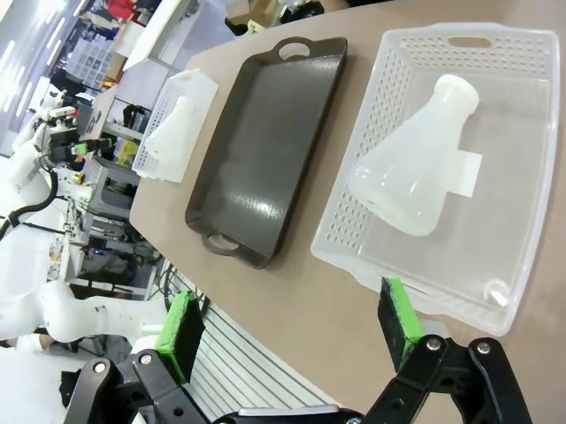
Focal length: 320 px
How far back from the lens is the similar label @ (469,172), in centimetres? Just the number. 31.0
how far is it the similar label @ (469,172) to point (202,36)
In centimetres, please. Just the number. 392.0
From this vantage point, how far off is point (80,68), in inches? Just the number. 181.4
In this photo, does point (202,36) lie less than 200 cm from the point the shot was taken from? No
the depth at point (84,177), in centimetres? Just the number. 255.4
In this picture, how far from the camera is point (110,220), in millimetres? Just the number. 2338
